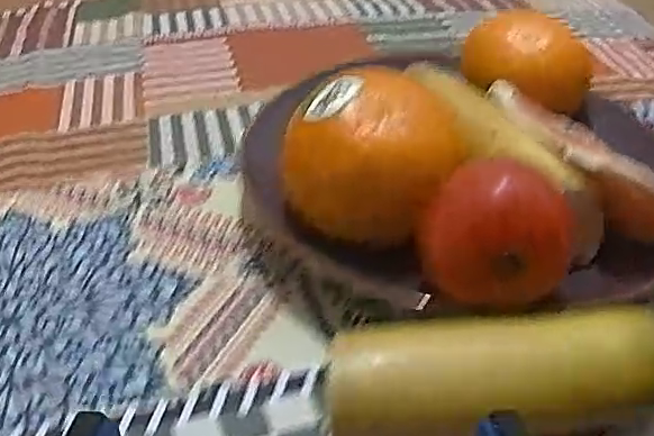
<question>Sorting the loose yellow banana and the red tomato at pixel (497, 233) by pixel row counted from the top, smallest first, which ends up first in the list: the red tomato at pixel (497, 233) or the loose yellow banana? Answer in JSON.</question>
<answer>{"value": "the red tomato"}</answer>
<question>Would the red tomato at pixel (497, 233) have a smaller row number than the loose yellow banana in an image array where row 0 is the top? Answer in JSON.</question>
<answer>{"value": "yes"}</answer>
